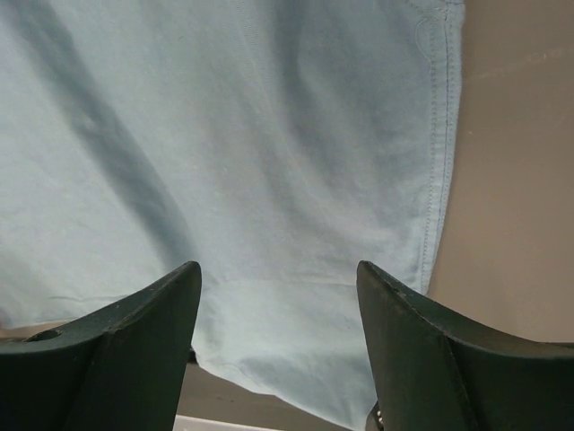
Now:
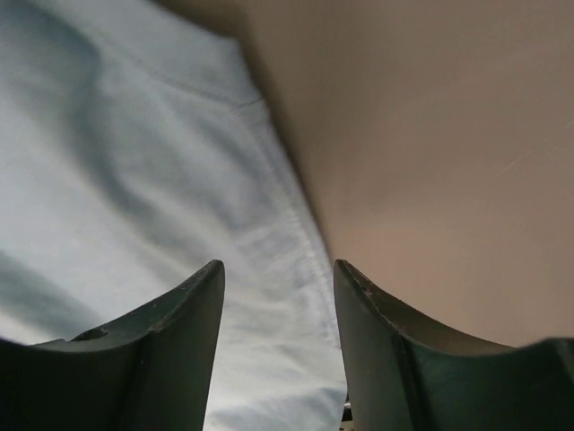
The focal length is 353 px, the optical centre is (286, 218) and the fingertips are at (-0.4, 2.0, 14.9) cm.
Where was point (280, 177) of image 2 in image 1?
[447, 90]
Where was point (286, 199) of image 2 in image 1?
[442, 115]
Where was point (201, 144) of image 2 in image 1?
[388, 40]
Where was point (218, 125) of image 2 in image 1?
[414, 21]
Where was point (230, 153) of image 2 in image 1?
[410, 56]
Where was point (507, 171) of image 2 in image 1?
out of view
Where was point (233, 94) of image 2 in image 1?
out of view
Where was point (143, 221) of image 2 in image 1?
[296, 110]
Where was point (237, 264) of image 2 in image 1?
[365, 176]
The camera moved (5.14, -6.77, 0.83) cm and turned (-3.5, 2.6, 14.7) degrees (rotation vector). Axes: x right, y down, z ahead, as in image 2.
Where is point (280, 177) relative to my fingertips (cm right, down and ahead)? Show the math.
In image 1: (447, 90)
Lens distortion: small
Without the rotation = (447, 90) rotated by (3.5, -2.6, -14.7) degrees = (392, 32)
Shift in y = 32 - 177 = -145 px
Pixels from centre = 32 - 218 = -186 px
Depth = (focal length * move down - pixels from centre * move ahead) / shift = (353 * (-6.77) - (-186) * 0.83) / (-145) = (-2389.81 - (-154.38)) / (-145) = -2235.43 / (-145) = 15.4 cm
Right of the camera = (x - centre x) * depth / focal length = (280 - 286) * 15.4 / 353 = -0.3 cm
Down from the camera = (y - centre y) * depth / focal length = (177 - 218) * 15.4 / 353 = -1.8 cm
Offset = (right, down, depth) - fingertips = (-0.3, -1.8, 15.4) - (-0.4, 2.0, 14.9) = (0.1, -3.8, 0.5) cm
Between the fingers? no
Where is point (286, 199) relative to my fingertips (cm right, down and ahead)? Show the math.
In image 1: (442, 115)
Lens distortion: small
Without the rotation = (442, 115) rotated by (3.5, -2.6, -14.7) degrees = (393, 59)
Shift in y = 59 - 199 = -140 px
Pixels from centre = 59 - 218 = -159 px
Depth = (focal length * move down - pixels from centre * move ahead) / shift = (353 * (-6.77) - (-159) * 0.83) / (-140) = (-2389.81 - (-131.97)) / (-140) = -2257.84 / (-140) = 16.1 cm
Right of the camera = (x - centre x) * depth / focal length = (286 - 286) * 16.1 / 353 = 0.0 cm
Down from the camera = (y - centre y) * depth / focal length = (199 - 218) * 16.1 / 353 = -0.9 cm
Offset = (right, down, depth) - fingertips = (0.0, -0.9, 16.1) - (-0.4, 2.0, 14.9) = (0.4, -2.9, 1.2) cm
Between the fingers? no
